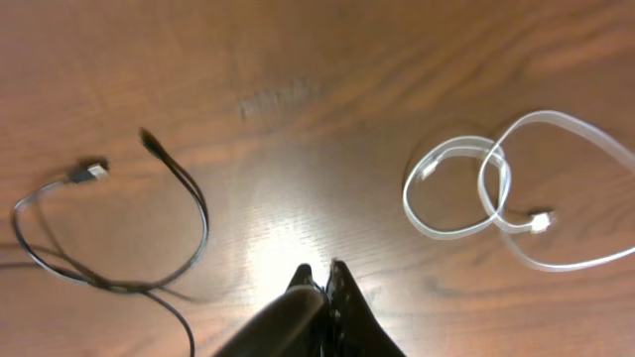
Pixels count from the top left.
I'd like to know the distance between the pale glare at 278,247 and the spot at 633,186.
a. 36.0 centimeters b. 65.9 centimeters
a. 36.0 centimeters

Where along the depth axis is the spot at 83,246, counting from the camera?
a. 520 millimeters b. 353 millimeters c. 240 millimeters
b. 353 millimeters

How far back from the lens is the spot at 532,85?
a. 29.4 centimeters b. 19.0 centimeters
a. 29.4 centimeters

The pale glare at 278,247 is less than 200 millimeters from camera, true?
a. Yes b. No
b. No

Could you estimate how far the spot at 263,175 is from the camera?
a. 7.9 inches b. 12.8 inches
b. 12.8 inches

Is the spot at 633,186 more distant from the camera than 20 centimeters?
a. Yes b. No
a. Yes

